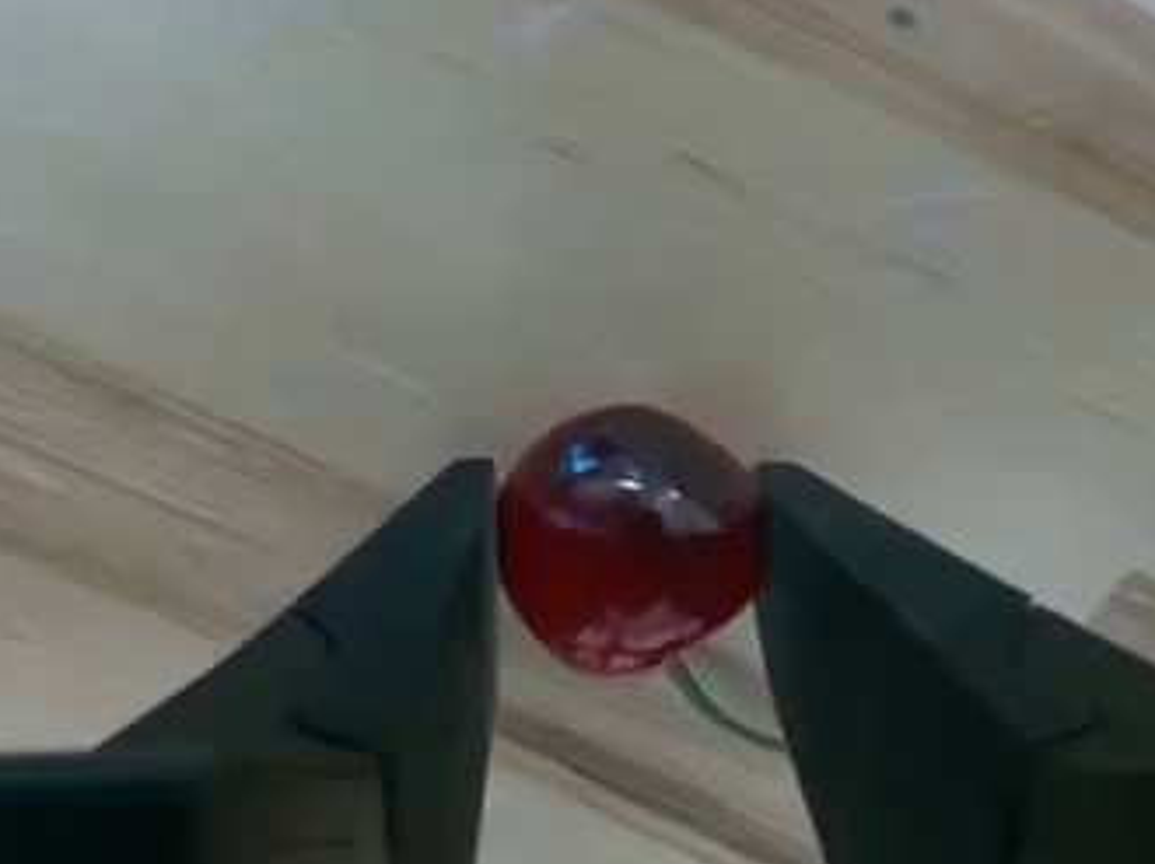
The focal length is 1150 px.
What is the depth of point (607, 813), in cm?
12.8
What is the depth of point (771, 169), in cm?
10.3
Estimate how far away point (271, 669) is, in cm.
6.5
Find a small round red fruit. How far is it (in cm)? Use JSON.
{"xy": [624, 540], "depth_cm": 9.9}
